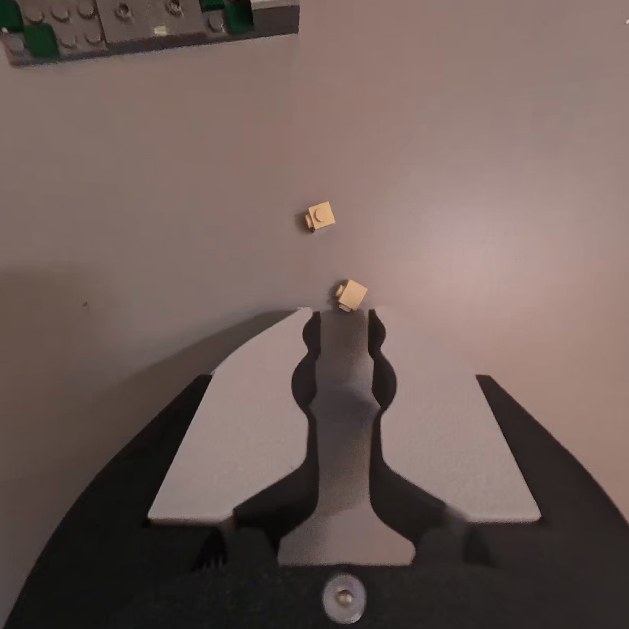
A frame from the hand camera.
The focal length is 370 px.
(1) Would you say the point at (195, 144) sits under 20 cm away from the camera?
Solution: Yes
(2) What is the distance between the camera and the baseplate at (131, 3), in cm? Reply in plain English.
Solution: The camera is 13.5 cm from the baseplate at (131, 3).
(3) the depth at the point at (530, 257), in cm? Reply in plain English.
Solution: Roughly 15.4 cm from the viewpoint.
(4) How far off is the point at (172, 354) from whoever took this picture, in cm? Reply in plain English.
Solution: Roughly 14.9 cm.
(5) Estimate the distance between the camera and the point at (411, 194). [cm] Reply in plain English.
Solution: Close to 15.0 cm.
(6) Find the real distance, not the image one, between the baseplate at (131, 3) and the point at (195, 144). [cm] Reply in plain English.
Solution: Approximately 4.4 cm.
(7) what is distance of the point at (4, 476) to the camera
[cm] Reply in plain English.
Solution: It's 14.9 cm away.
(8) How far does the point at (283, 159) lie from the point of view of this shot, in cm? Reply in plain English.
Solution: 14.7 cm.
